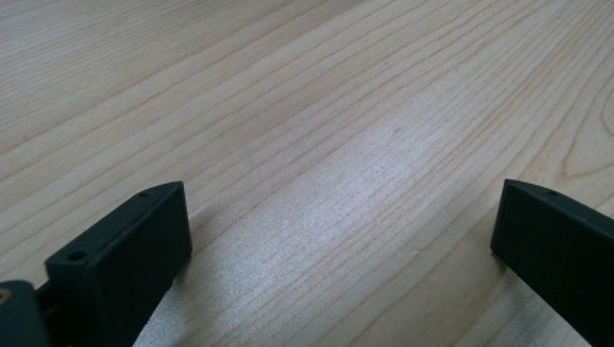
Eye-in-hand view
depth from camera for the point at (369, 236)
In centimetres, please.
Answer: roughly 8.8cm
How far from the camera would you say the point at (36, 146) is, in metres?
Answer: roughly 0.102m
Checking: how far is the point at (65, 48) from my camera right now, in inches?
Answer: roughly 4.8in
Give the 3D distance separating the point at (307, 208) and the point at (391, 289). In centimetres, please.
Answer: roughly 3.1cm
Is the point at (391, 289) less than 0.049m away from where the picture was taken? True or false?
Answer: false
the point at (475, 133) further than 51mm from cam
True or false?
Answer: true
